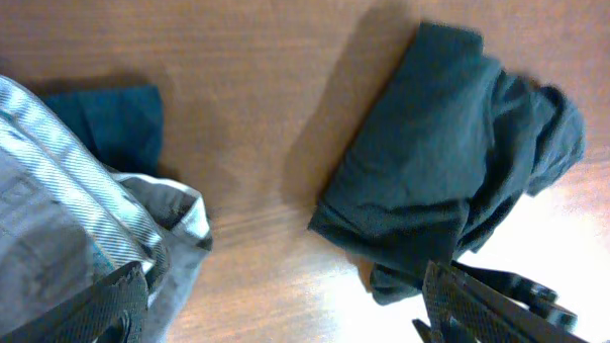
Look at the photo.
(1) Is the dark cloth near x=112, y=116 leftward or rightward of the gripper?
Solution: Left, as far as I can tell.
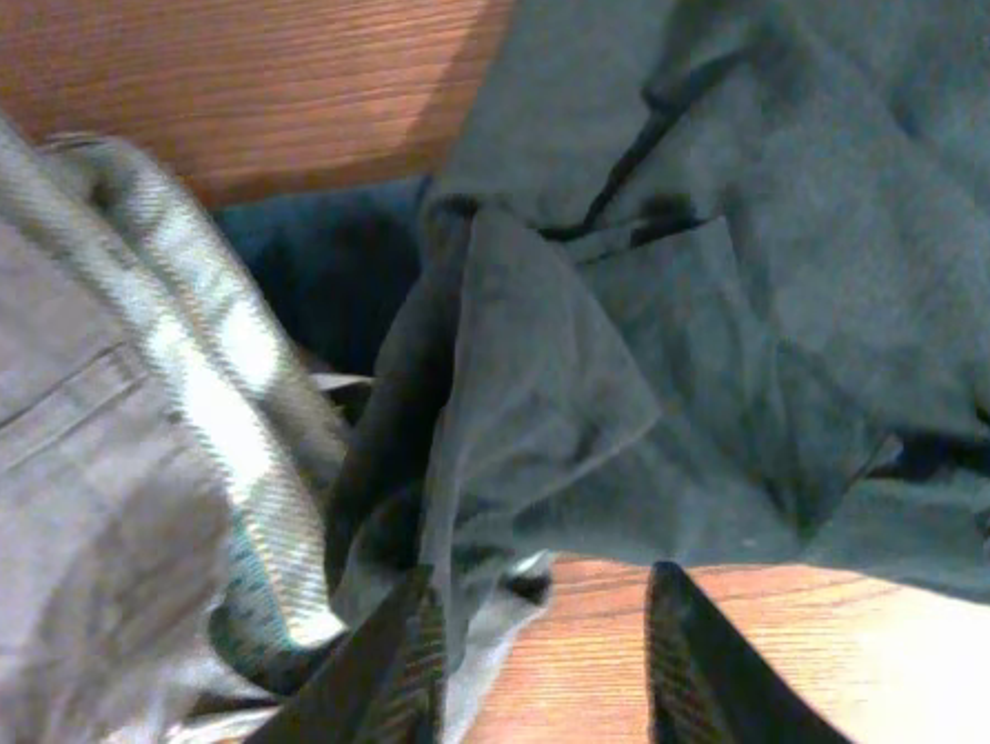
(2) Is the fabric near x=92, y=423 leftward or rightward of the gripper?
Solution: Left, as far as I can tell.
